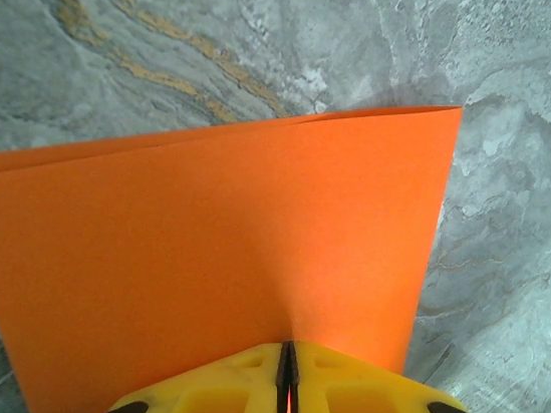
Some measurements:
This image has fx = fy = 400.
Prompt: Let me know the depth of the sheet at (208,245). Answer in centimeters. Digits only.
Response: 6.9

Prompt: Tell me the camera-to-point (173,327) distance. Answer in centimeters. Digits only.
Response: 7.1

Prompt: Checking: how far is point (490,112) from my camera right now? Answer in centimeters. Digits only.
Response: 11.6

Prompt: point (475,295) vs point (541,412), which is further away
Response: point (541,412)

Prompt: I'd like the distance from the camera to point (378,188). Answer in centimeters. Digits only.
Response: 9.2

